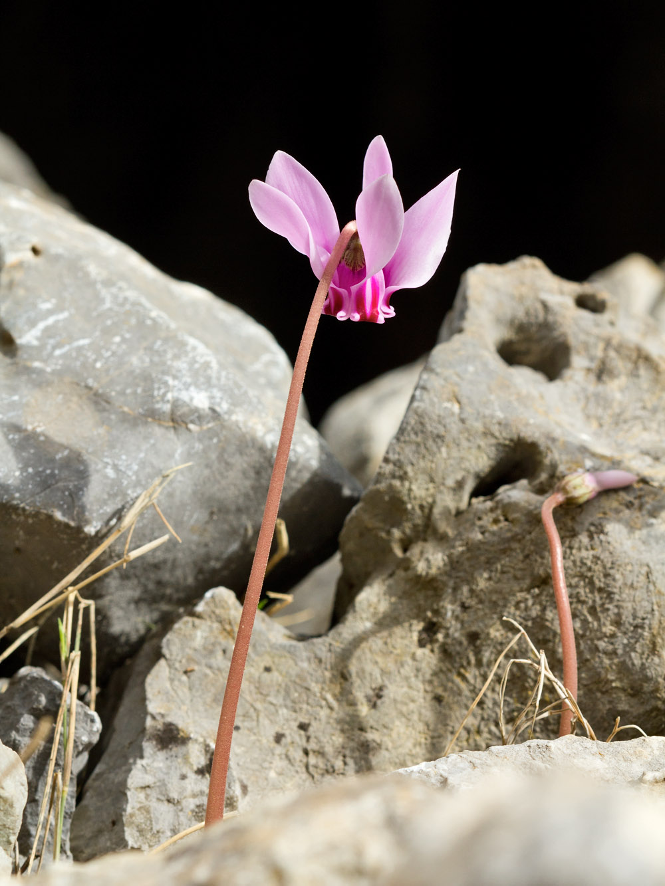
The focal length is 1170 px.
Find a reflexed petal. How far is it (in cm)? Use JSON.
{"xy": [423, 237], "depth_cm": 16.8}
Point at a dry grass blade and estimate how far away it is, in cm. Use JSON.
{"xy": [52, 760], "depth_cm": 17.0}
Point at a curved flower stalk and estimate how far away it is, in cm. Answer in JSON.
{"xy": [339, 295], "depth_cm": 17.0}
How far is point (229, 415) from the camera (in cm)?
22.0
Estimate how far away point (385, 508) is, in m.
0.216
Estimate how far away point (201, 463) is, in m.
0.215
